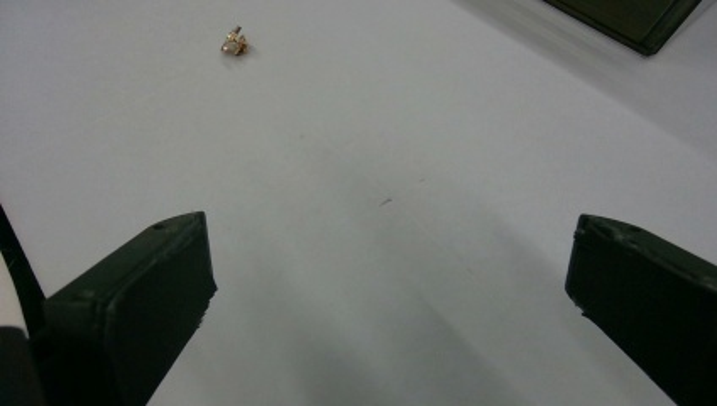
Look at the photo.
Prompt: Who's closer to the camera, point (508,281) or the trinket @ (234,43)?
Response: point (508,281)

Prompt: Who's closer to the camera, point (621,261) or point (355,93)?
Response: point (621,261)

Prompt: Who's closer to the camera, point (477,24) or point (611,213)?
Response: point (611,213)

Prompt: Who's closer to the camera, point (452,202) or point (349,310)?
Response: point (349,310)

